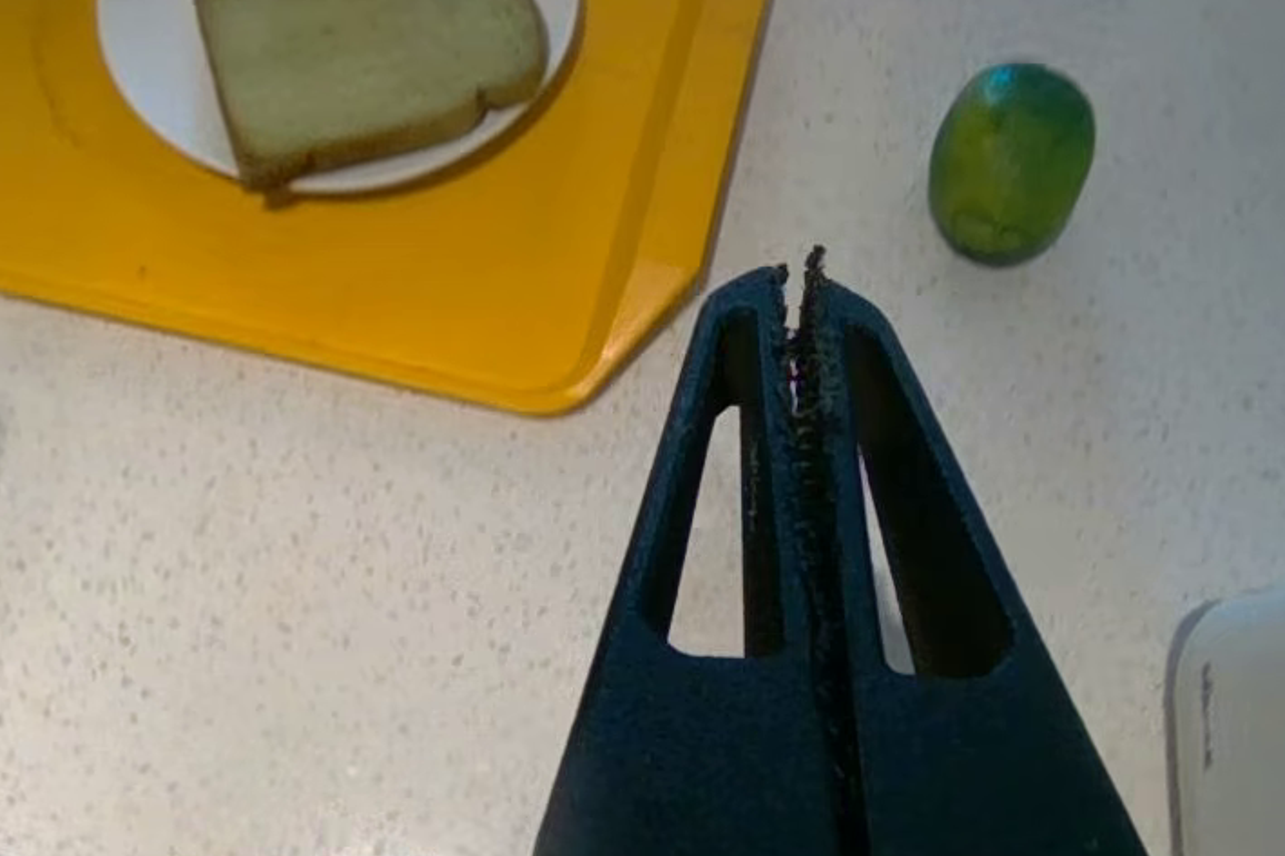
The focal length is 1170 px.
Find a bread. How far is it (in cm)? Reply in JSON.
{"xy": [376, 44], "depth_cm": 48.4}
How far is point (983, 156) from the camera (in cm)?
45.3
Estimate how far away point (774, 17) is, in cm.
53.3
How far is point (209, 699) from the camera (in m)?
0.419
